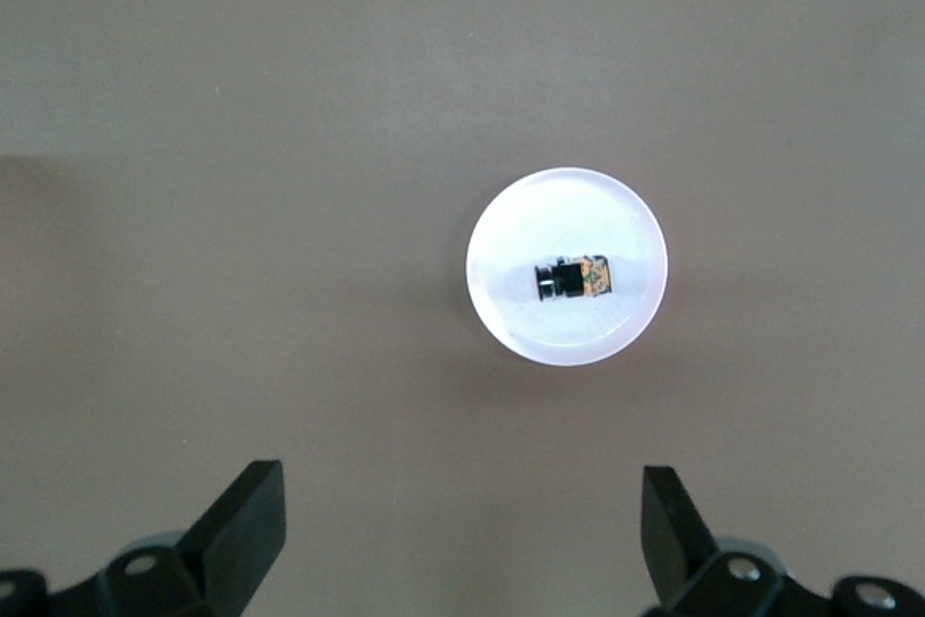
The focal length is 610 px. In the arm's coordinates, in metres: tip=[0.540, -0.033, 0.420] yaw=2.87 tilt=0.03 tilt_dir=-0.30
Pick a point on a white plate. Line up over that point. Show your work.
White plate: pixel (559, 212)
Where the gripper would land: (505, 270)
Gap right in the picture ≈ 0.050 m
Gap up in the picture ≈ 0.054 m
Picture right, in the arm's axes = (cos(yaw), sin(yaw)) = (cos(2.87), sin(2.87)) = (-0.963, 0.268)
Picture up, in the arm's axes = (-sin(yaw), cos(yaw)) = (-0.268, -0.963)
Move = gap right * picture right + gap up * picture up = 0.050 * (-0.963, 0.268) + 0.054 * (-0.268, -0.963) = (-0.063, -0.039) m
Target = tip + move = (0.540, -0.033) + (-0.063, -0.039) = (0.477, -0.072) m
Distance to move = sqrt((-0.063)^2 + (-0.039)^2) = 0.074 m
Lined up to begin with (within 0.02 m)? 0.074 >= 0.02, so no
